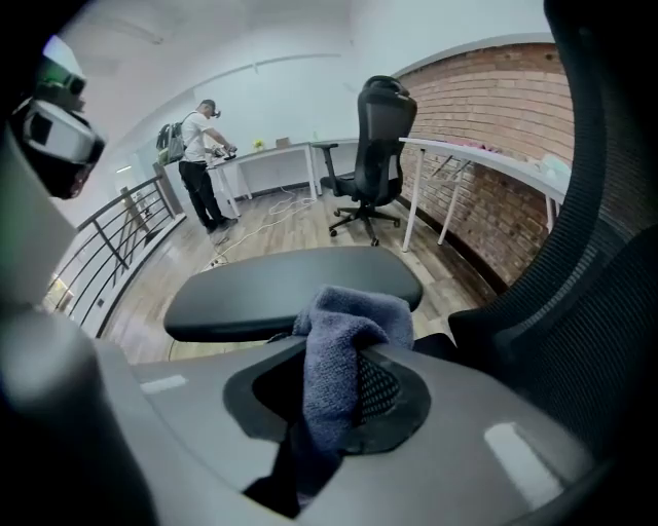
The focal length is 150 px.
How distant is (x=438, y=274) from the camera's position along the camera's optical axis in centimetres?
89.2

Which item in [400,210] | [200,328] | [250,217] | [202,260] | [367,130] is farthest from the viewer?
[250,217]

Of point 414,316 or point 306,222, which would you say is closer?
point 414,316

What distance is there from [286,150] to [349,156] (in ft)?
3.886

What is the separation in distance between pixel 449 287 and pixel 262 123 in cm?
294.3

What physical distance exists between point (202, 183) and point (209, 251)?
2.418 ft

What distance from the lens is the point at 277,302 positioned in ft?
0.387

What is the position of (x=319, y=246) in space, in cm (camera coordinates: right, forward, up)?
(-10.3, 124.0, 12.5)

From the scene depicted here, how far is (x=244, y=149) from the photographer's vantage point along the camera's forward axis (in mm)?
1911

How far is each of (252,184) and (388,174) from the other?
2.334 metres

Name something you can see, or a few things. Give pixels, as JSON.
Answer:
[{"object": "blue-grey cloth", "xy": [343, 344]}]

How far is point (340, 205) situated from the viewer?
1776 mm

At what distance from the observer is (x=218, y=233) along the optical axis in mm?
1584

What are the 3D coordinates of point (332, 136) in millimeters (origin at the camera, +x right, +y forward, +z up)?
(8, 1989, 1916)

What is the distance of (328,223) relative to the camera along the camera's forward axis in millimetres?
1489

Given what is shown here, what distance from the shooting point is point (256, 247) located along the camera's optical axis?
4.309 ft

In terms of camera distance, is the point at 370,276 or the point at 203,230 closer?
the point at 370,276

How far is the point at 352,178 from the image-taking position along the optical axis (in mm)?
1098
